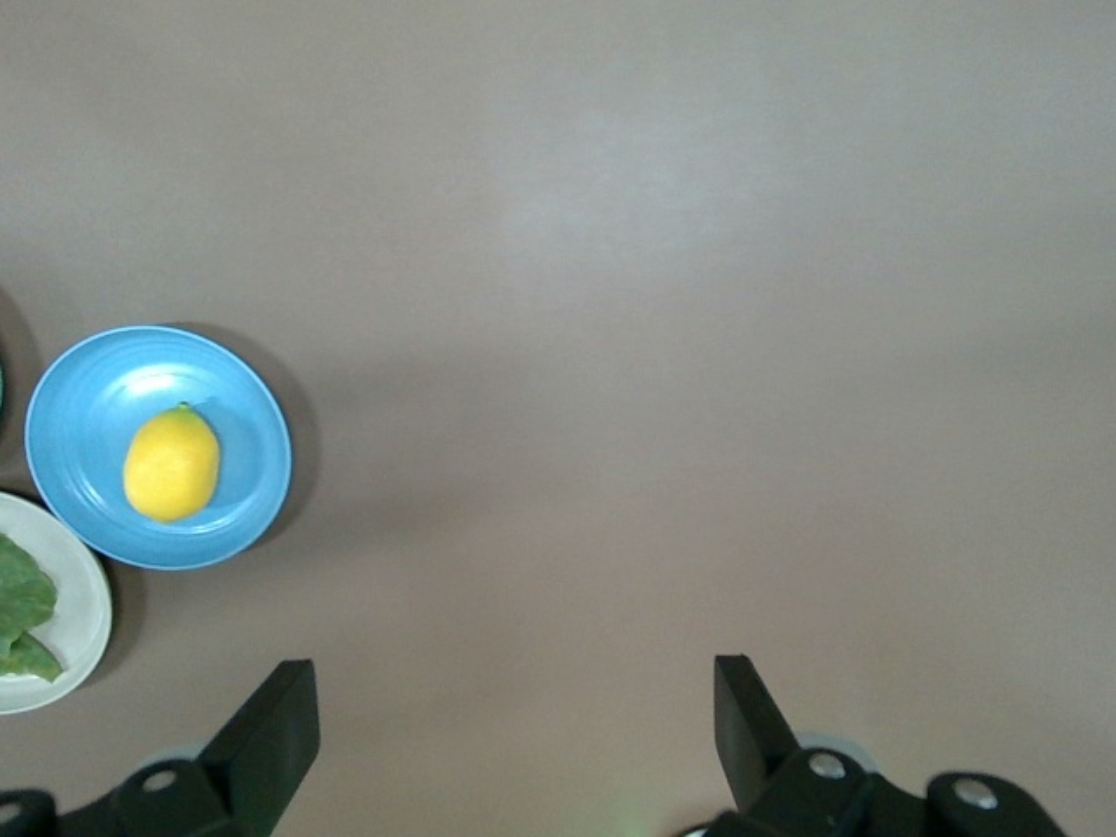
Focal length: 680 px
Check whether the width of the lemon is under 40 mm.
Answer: no
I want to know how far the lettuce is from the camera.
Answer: about 545 mm
